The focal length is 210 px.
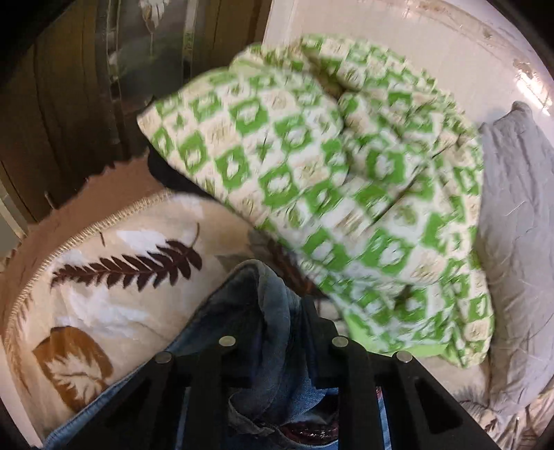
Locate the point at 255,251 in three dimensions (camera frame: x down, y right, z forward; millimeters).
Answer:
(8, -27, 232)

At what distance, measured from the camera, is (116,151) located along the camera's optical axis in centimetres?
50.9

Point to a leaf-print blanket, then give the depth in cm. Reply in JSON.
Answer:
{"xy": [114, 294], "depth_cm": 17.0}

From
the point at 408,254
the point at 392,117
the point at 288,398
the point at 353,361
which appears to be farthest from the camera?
the point at 392,117

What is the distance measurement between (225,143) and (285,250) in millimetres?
137

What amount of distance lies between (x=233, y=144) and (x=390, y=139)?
0.169 m

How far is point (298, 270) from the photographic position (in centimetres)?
22.9

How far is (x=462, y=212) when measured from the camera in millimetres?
172

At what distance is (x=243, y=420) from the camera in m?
0.092

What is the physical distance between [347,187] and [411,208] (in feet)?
0.206

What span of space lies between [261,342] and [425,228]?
0.168 meters

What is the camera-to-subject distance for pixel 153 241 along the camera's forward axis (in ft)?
0.710

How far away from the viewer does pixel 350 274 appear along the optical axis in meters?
0.192

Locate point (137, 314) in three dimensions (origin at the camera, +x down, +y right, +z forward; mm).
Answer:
(70, -141, 168)

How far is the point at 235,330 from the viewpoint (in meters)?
0.088

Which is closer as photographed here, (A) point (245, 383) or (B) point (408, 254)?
(A) point (245, 383)

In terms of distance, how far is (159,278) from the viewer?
0.644ft
